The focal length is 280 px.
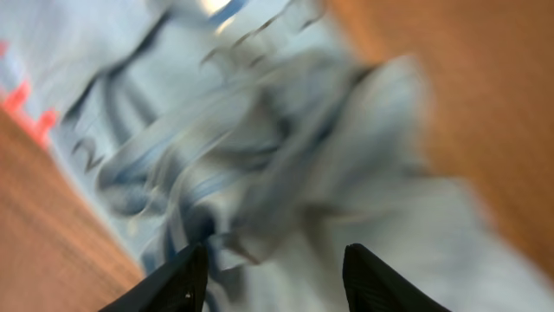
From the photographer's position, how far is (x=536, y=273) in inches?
5.78

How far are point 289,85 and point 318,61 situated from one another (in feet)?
0.060

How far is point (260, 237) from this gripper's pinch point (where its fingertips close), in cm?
4.5

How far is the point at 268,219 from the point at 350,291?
0.057 metres

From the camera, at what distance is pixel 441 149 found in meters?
0.140

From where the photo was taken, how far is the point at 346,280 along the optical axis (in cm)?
9.2

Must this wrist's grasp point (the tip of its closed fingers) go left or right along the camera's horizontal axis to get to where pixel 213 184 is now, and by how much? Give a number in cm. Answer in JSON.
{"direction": "left", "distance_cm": 2.5}

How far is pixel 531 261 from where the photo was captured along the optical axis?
146 millimetres

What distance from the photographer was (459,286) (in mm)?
147

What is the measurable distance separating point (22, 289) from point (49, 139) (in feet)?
0.335

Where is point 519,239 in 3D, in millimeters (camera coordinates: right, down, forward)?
(128, 44, 145)

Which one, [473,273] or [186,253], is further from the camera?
[473,273]

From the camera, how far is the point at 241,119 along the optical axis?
12.3 centimetres

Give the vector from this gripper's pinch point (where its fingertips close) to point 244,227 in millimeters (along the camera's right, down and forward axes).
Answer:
(-14, 0, 39)

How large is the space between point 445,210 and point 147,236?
153 millimetres

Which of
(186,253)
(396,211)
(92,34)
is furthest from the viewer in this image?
(396,211)

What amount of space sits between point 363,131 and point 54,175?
6.60 inches

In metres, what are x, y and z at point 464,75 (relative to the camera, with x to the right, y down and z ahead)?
(0.091, -0.038, 0.134)

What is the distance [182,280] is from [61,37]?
0.115 m

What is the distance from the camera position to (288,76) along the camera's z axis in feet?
0.430

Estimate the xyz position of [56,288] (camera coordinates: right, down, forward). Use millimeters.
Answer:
(-129, 79, 165)

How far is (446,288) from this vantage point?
14.7 cm

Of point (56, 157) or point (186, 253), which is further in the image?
point (56, 157)

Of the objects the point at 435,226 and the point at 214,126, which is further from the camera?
the point at 435,226

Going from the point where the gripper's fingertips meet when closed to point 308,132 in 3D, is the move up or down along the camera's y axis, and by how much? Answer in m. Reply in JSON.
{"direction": "up", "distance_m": 0.046}

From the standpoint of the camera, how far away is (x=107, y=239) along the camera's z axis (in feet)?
0.518

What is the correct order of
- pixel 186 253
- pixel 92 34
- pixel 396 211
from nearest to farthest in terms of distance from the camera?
pixel 186 253
pixel 92 34
pixel 396 211
